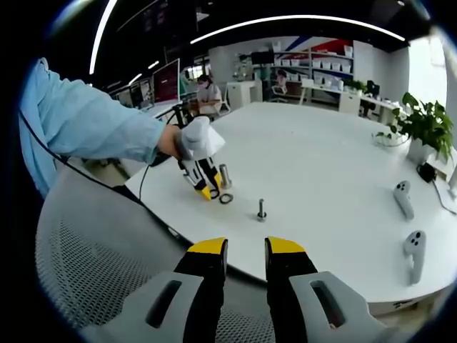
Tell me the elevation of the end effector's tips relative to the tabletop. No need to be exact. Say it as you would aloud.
Fifteen centimetres
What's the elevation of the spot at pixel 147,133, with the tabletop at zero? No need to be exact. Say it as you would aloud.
Twenty-one centimetres
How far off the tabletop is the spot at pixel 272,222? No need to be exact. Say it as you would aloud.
Zero centimetres
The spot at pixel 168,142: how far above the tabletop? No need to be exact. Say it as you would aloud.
Seventeen centimetres
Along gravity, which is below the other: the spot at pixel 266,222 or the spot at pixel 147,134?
The spot at pixel 266,222
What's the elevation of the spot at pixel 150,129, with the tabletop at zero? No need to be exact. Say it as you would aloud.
Twenty-one centimetres
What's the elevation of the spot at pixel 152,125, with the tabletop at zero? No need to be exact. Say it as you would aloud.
Twenty-one centimetres
